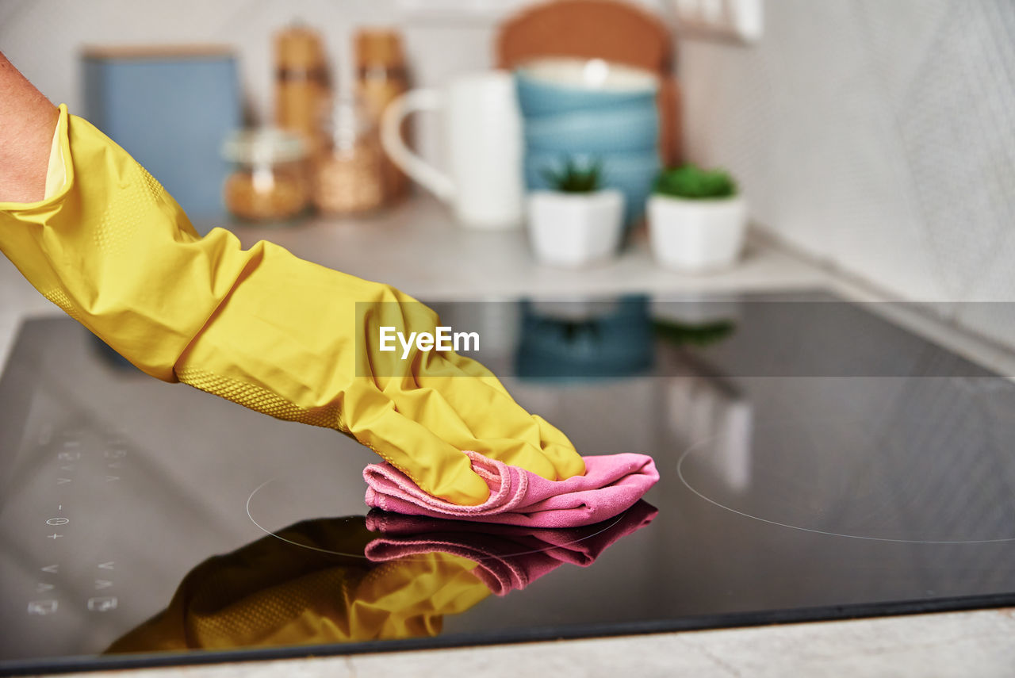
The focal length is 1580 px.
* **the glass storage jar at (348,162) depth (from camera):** 5.6ft
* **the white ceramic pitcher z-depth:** 5.5ft
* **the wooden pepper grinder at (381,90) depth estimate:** 5.9ft
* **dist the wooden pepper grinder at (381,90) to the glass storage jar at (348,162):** 0.4ft
